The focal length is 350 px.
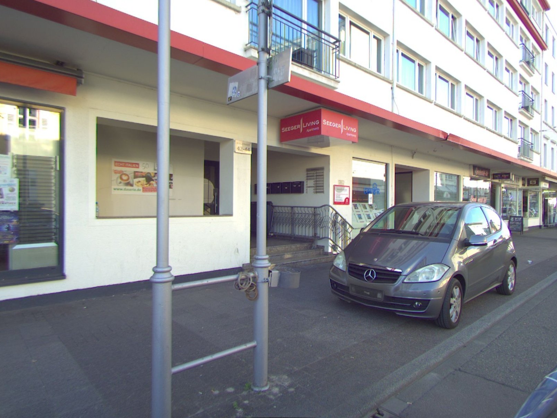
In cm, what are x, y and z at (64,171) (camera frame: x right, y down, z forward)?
(-313, -52, 505)

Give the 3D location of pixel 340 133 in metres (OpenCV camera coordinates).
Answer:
(1.29, -1.48, 7.08)

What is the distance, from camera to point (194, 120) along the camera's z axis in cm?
636

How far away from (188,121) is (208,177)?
2798mm

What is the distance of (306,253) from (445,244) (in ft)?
14.8

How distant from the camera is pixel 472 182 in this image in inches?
674

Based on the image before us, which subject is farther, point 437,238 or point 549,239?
point 549,239

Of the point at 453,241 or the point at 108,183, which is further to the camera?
the point at 108,183

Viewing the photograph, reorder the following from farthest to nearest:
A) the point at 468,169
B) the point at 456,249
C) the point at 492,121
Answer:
the point at 492,121 → the point at 468,169 → the point at 456,249

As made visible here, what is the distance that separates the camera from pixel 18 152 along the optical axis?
479 cm

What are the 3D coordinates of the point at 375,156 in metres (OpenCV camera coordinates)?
(2.93, -1.52, 10.45)

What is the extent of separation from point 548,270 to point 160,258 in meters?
8.79

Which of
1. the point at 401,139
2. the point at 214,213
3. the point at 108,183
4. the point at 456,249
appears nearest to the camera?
the point at 456,249

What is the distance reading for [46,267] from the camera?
16.0ft

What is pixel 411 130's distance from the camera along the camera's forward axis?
9017mm

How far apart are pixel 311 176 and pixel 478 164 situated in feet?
34.6

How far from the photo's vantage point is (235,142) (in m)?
7.01

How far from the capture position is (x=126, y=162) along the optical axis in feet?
24.7

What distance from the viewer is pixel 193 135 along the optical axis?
6.77m

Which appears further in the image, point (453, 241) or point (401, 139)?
point (401, 139)

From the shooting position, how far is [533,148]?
2327 cm

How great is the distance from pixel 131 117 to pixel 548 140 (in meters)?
31.3

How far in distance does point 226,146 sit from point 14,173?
359 cm
